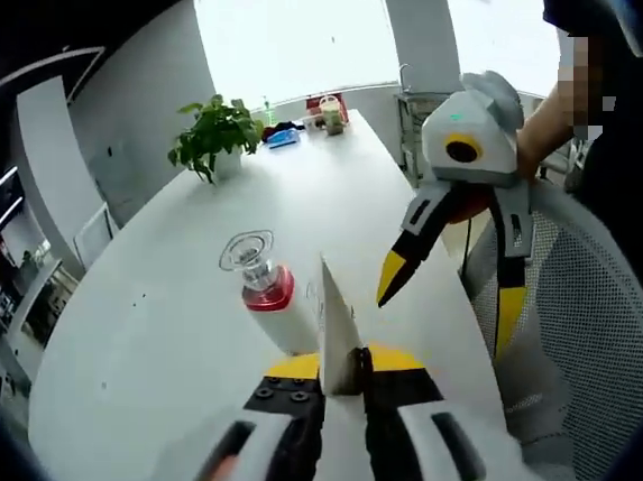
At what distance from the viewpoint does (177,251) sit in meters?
0.510

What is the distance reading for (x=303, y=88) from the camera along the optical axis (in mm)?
1943

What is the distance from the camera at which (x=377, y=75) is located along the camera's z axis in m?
1.814

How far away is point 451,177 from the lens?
0.171 m

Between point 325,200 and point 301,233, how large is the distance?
0.401 ft

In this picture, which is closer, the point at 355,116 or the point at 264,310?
the point at 264,310

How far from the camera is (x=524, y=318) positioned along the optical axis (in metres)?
0.192

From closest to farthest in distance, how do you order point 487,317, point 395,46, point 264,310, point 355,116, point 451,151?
point 451,151 → point 264,310 → point 487,317 → point 355,116 → point 395,46

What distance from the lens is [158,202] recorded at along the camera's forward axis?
92.1 cm

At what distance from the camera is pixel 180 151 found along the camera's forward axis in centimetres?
74.6

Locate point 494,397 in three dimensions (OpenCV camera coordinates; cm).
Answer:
(17.7, 16.2, 15.3)

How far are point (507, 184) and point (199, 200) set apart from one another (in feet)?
2.790

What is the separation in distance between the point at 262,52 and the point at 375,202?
2.228 metres

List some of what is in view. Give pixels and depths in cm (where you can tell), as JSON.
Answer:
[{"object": "chair", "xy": [594, 343]}, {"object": "potted plant", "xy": [214, 136], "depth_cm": 71.6}, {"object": "pump bottle", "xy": [259, 281], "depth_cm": 16.1}, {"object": "tube", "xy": [334, 315]}]

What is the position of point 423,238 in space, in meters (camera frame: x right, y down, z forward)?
(0.087, -0.002, 0.189)

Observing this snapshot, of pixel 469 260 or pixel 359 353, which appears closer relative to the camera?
pixel 359 353

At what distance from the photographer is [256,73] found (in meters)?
1.830

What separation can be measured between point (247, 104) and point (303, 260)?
2.285m
